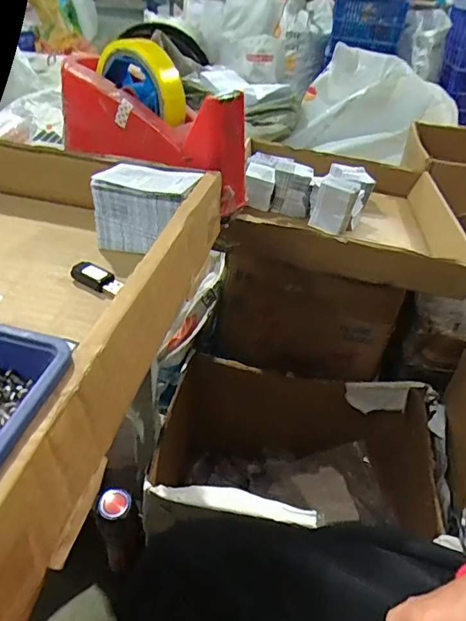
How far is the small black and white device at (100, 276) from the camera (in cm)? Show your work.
Edge pixels: (72, 267), (120, 289)
True size ≈ 3.7 cm
Size in the image = sqrt((120 - 72)^2 + (289 - 267)^2) = 53 px
Focal length ≈ 460 px
Depth = focal length * true size / size in the image = 460 * 3.7 / 53 = 32.1 cm
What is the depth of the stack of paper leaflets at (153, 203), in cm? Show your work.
Edge pixels: (91, 177), (202, 177)
True size ≈ 9.0 cm
Size in the image = 202 - 91 = 111 px
Depth = focal length * true size / size in the image = 460 * 9.0 / 111 = 37.3 cm
